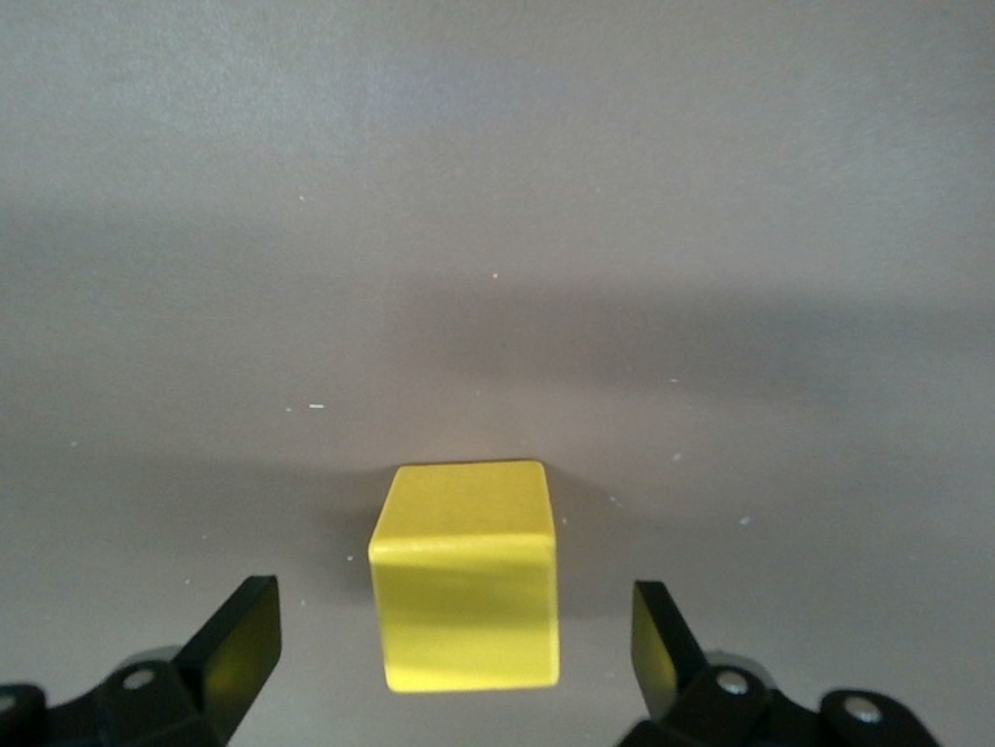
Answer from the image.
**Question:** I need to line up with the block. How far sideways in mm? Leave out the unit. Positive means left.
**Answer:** -2

